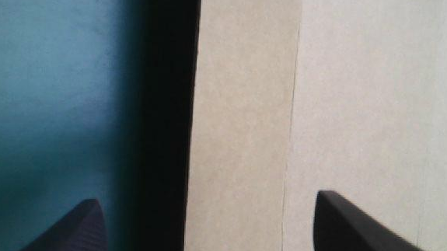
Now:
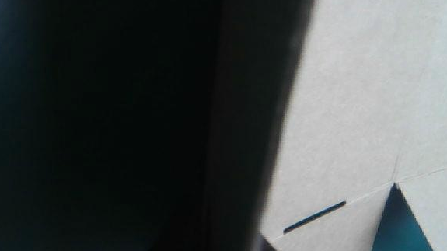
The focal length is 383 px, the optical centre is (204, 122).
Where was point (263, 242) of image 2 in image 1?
on the gripper
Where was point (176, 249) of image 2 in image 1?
on the gripper
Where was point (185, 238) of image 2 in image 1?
on the gripper
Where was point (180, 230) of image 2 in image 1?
on the gripper
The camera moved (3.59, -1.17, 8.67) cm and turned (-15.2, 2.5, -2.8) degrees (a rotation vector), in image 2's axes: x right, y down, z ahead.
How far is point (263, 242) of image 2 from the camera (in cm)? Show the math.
Match in image 1: it moves with the camera, so can't triangulate
Estimated depth ≈ 8.8 cm
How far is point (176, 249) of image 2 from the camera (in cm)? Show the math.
Match in image 1: it moves with the camera, so can't triangulate
Estimated depth ≈ 8.5 cm
